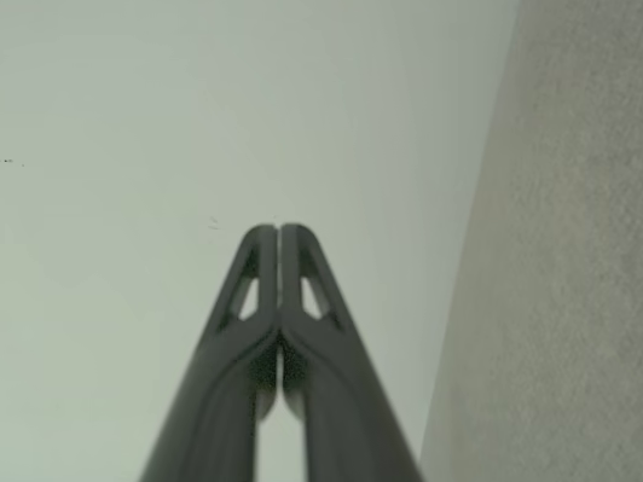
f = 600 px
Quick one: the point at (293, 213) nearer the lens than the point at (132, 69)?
No

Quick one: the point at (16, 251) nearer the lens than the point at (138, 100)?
No

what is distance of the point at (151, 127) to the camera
Approximately 0.633m

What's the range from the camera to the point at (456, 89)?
Approximately 0.626m

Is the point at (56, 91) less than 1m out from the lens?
Yes

